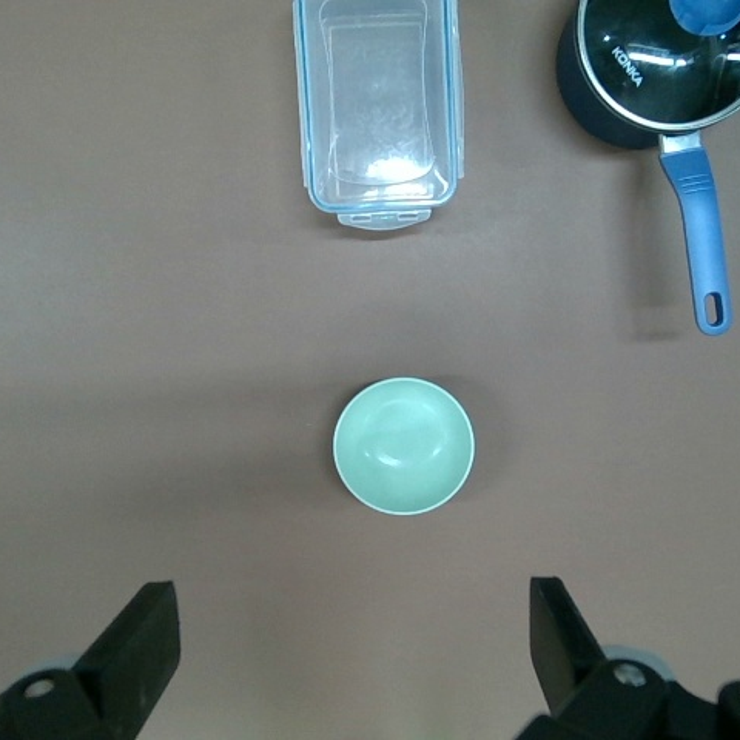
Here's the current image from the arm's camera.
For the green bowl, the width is 0.137m.
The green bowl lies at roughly 0.615m from the camera.
